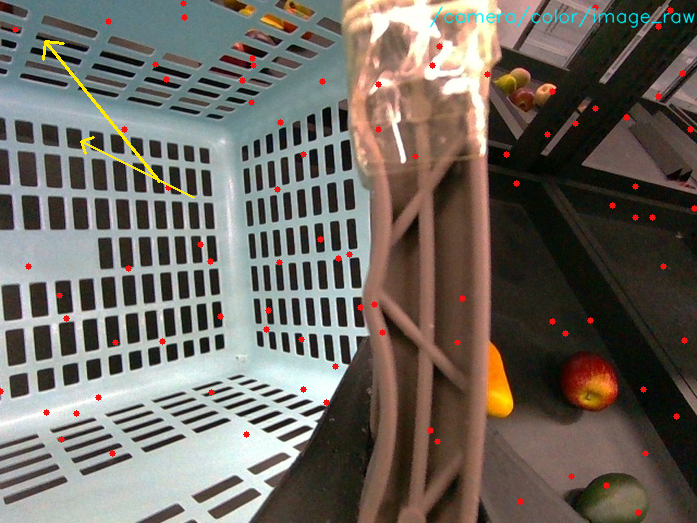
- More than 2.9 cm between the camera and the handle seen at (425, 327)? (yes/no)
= yes
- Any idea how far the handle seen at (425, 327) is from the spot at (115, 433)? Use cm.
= 25.4
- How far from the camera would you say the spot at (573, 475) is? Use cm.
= 57.2
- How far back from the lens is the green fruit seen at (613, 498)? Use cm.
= 52.7
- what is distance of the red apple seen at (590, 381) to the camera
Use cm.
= 65.3
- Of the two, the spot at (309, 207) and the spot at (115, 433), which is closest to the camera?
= spot at (115, 433)
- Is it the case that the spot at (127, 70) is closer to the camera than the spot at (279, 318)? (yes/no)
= yes
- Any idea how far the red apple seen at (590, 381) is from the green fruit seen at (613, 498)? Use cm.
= 17.2
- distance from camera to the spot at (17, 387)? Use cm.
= 26.1
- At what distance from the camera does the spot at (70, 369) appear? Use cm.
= 27.7
